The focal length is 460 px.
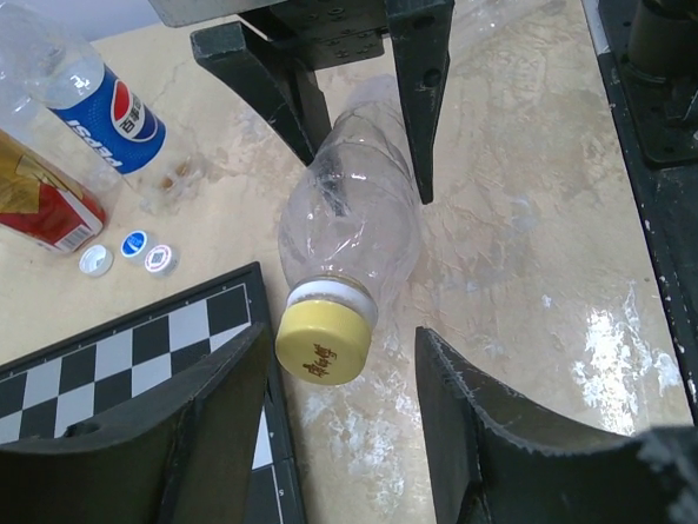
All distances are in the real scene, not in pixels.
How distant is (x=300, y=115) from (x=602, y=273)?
23.6 centimetres

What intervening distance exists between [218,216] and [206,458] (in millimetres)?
379

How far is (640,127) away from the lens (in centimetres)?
34.0

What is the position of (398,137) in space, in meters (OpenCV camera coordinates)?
(0.023, -0.059, 0.216)

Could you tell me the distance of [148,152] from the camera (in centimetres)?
41.1

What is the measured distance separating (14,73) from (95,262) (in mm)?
186

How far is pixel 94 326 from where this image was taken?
0.432 metres

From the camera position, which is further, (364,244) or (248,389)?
(364,244)

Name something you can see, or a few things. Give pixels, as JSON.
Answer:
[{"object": "clear empty bottle", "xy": [349, 221]}]

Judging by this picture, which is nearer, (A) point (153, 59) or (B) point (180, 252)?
(B) point (180, 252)

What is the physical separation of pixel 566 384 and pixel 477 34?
340 millimetres

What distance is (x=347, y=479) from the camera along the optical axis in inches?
11.87

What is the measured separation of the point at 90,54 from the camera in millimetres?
354

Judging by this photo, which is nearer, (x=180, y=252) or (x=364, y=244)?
(x=364, y=244)

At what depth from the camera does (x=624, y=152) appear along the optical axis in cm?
34.5

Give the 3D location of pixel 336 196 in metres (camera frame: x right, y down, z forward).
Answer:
(-0.005, -0.025, 0.172)

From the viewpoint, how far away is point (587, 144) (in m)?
0.361

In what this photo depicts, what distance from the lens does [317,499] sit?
30.2cm
